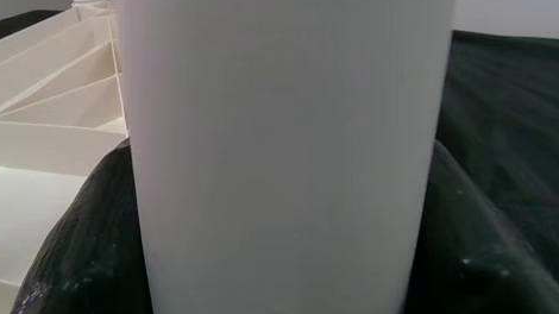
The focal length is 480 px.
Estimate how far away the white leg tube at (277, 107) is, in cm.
5.7
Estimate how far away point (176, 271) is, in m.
0.058
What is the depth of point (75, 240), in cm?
5.8
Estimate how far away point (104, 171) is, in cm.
6.8
